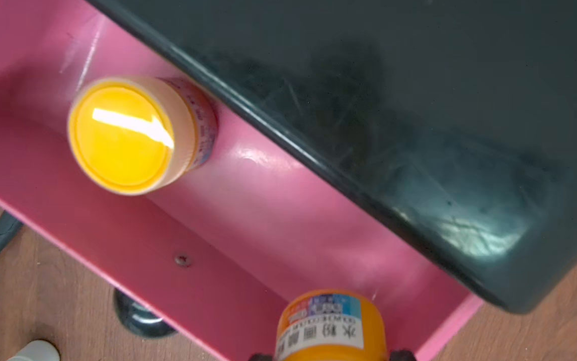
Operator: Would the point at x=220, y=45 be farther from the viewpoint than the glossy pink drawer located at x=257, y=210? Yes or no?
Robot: No
